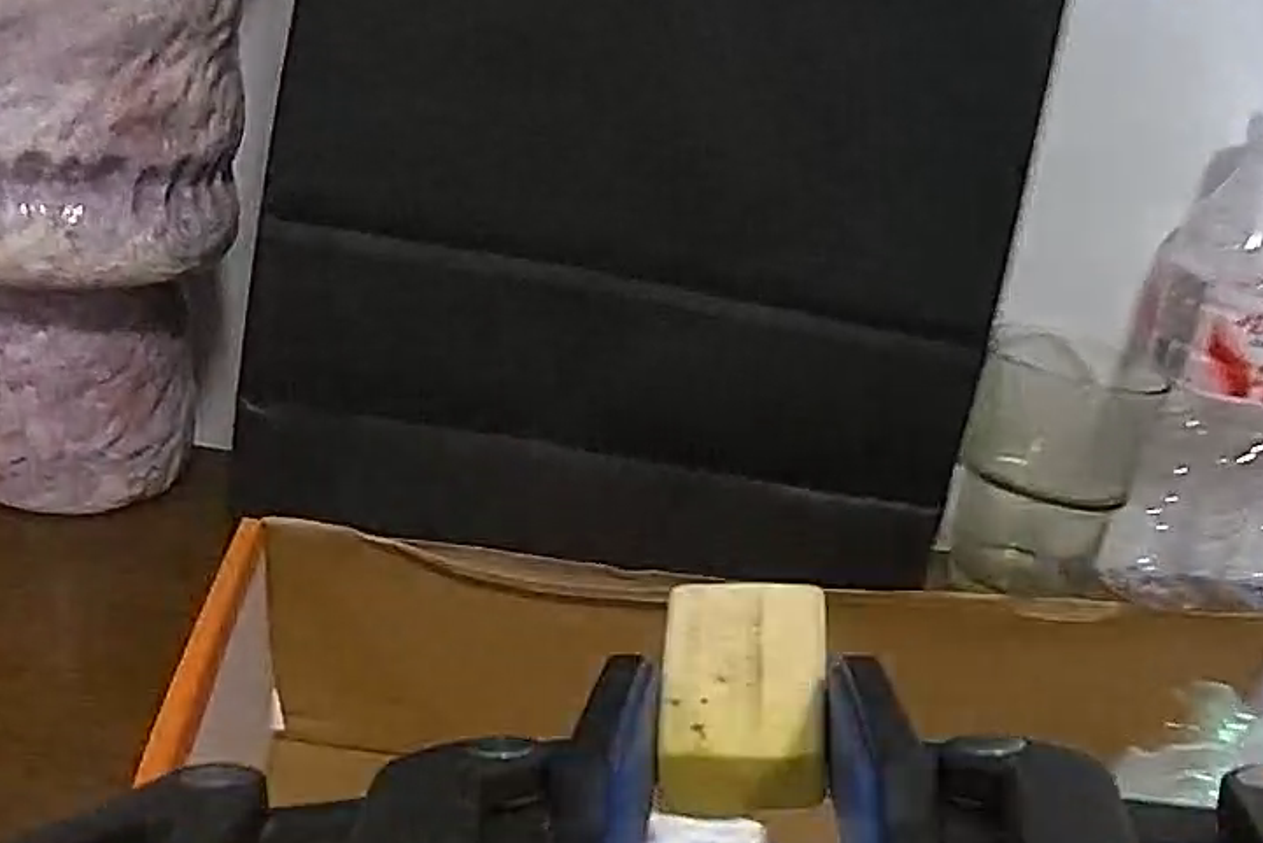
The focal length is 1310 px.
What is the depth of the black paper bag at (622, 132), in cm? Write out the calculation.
Real span ≈ 24.8 cm
Edge pixels: (285, 66), (1017, 210)
Span in the image = √((1017 − 285)² + (210 − 66)²) = 746 px
Depth = focal length × real span / span in the image = 1310 × 24.8 / 746 = 43.5 cm
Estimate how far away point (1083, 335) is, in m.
0.584
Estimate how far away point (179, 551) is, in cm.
44.5
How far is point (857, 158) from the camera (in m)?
0.429
